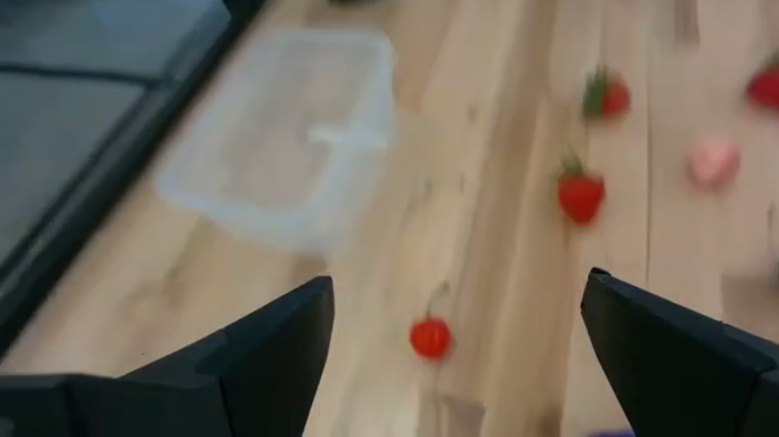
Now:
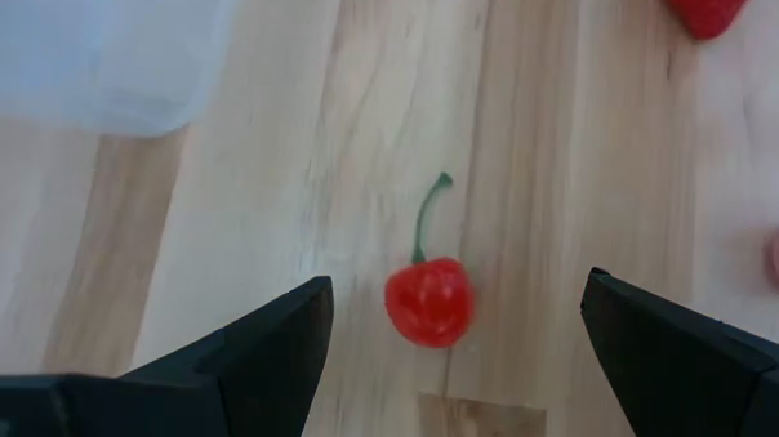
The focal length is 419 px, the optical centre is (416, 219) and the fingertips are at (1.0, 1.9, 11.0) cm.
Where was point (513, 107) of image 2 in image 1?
[483, 253]
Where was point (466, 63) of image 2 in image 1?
[463, 232]
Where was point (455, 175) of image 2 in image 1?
[451, 283]
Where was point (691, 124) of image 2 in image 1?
[576, 267]
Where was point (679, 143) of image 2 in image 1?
[568, 276]
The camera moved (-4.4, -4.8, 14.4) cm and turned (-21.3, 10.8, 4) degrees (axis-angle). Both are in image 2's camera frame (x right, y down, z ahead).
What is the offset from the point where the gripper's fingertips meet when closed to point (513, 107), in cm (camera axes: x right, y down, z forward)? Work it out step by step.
Same point in image 1: (483, 253)
Lens distortion: small
With the camera's turn undone = (483, 253) rotated by (21.3, -10.8, -4) degrees = (400, 92)
Disparity in x = 400 - 513 = -113 px
Pixels from centre = 400 - 416 = -16 px
Depth = (focal length * move right - pixels from centre * move ahead) / disparity = (419 * (-4.4) - (-16) * 14.4) / (-113) = (-1843.6 - (-230.4)) / (-113) = -1613.2 / (-113) = 14.3 cm
Right of the camera = (x - centre x) * depth / focal length = (513 - 416) * 14.3 / 419 = 3.3 cm
Down from the camera = (y - centre y) * depth / focal length = (107 - 219) * 14.3 / 419 = -3.8 cm
From the fingertips = (right, down, depth) - fingertips = (3.3, -3.8, 14.3) - (1.0, 1.9, 11.0) = (2.3, -5.7, 3.3) cm
Between the fingers? no
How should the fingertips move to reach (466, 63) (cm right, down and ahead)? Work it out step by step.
Same point in image 1: (463, 232)
Lens distortion: small
With the camera's turn undone = (463, 232) rotated by (21.3, -10.8, -4) degrees = (378, 70)
Disparity in x = 378 - 466 = -88 px
Pixels from centre = 378 - 416 = -38 px
Depth = (focal length * move right - pixels from centre * move ahead) / disparity = (419 * (-4.4) - (-38) * 14.4) / (-88) = (-1843.6 - (-547.2)) / (-88) = -1296.4 / (-88) = 14.7 cm
Right of the camera = (x - centre x) * depth / focal length = (466 - 416) * 14.7 / 419 = 1.8 cm
Down from the camera = (y - centre y) * depth / focal length = (63 - 219) * 14.7 / 419 = -5.5 cm
From the fingertips = (right, down, depth) - fingertips = (1.8, -5.5, 14.7) - (1.0, 1.9, 11.0) = (0.8, -7.4, 3.7) cm
Between the fingers? no
